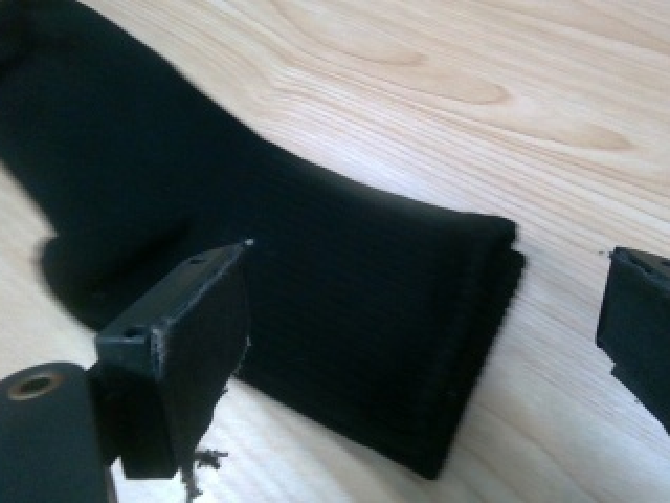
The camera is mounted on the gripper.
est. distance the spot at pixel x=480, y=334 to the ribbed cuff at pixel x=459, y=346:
8 mm
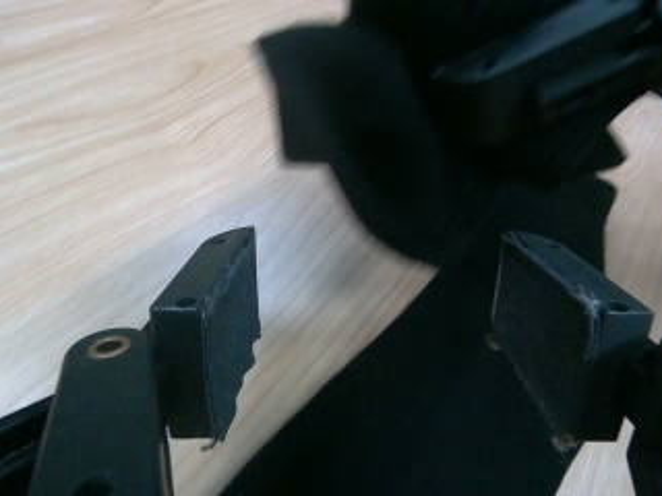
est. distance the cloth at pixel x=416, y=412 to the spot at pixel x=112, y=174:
152 mm
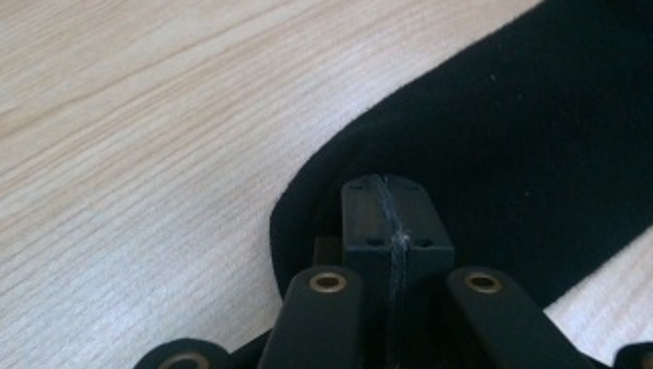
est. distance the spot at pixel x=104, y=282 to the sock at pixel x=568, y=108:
127 mm
